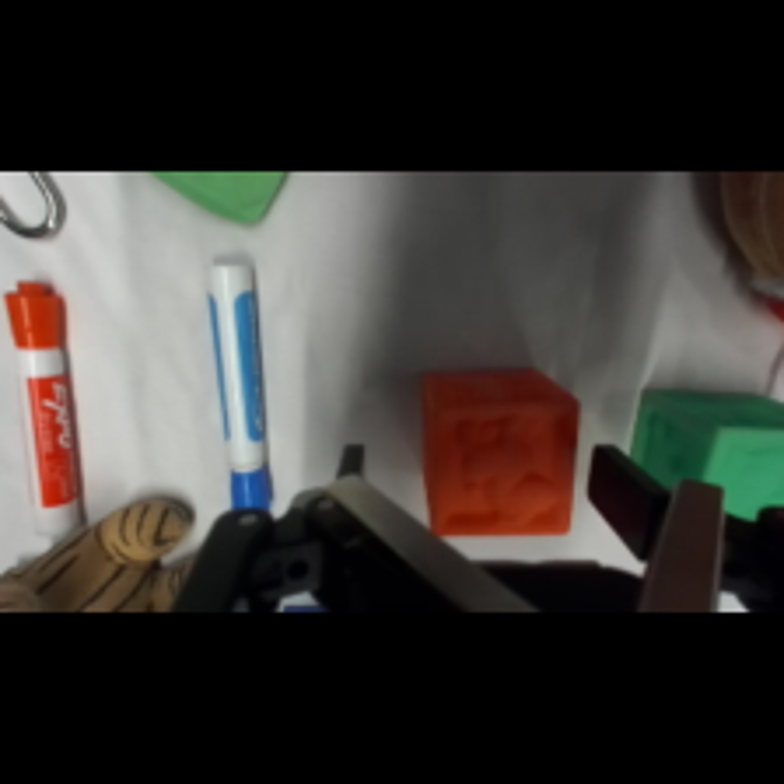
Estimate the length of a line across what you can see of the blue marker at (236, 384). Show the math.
True span ≈ 1.7 cm
Edge pixels: (221, 386), (259, 383)
Span in pixels = √((259 − 221)² + (386 − 383)²) = 38 px
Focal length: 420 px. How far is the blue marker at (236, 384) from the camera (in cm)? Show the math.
Distance = focal length × true span / span in pixels = 420 × 1.7 / 38 = 18.8 cm
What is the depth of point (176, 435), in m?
0.214
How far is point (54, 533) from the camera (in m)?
0.216
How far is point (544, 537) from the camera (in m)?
0.227
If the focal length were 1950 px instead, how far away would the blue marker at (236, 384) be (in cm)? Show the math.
Distance = focal length × true span / span in pixels = 1950 × 1.7 / 38 = 87.2 cm
